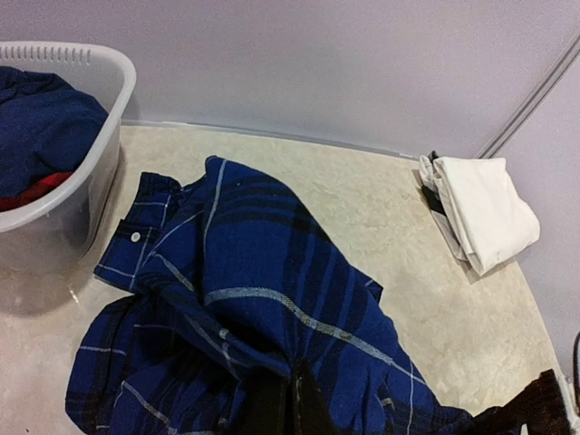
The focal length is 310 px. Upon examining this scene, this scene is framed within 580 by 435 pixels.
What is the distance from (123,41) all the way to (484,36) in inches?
24.91

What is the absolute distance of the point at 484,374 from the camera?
0.385 meters

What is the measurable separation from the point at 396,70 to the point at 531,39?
0.357 metres

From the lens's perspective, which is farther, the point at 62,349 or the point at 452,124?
the point at 452,124

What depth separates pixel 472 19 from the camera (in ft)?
1.361

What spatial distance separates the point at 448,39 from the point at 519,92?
31.7 centimetres

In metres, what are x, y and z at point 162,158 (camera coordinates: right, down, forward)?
(-0.187, -0.082, 0.431)

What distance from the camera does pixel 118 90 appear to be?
1.035 feet

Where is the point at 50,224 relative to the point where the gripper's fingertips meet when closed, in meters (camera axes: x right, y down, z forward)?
(-0.195, -0.043, 0.109)

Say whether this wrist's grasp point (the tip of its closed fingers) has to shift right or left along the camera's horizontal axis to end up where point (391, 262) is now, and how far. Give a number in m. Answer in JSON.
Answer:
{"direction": "right", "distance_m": 0.162}

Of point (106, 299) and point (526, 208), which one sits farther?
point (526, 208)

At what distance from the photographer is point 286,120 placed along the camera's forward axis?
554 millimetres

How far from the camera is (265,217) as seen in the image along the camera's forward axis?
132mm

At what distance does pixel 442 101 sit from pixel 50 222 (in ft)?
2.274

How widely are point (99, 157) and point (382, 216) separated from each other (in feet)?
1.449

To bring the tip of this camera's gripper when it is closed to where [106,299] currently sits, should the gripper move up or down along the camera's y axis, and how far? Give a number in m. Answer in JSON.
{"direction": "down", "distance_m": 0.042}

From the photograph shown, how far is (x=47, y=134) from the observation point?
9.47 inches

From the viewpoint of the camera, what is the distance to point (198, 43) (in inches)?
15.58

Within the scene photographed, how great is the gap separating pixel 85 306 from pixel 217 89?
37.5 centimetres

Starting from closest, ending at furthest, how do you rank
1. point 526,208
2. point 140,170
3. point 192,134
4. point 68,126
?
point 68,126
point 140,170
point 192,134
point 526,208

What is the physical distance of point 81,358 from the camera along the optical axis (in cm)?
21.6

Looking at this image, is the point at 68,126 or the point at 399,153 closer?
the point at 68,126

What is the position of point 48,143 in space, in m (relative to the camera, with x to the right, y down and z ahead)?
(-0.234, -0.068, 0.234)

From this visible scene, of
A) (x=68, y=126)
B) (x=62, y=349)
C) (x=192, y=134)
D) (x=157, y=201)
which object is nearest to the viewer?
(x=62, y=349)

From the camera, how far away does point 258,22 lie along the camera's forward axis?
0.387m

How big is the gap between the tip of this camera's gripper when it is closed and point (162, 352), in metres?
0.196

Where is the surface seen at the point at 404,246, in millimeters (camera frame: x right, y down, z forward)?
(197, 57, 493)
